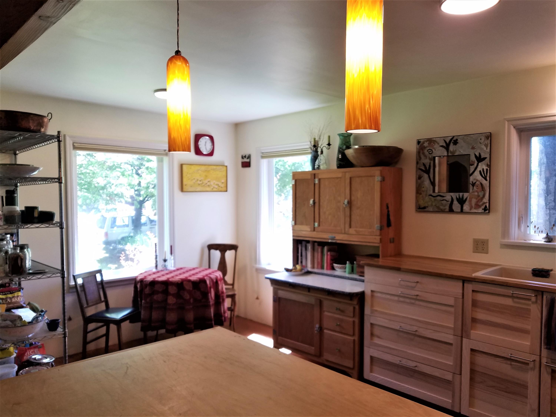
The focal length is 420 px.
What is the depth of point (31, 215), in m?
2.60
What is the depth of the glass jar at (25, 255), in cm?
275.0
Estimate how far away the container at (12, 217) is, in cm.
255.9
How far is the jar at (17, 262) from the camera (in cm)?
260.4
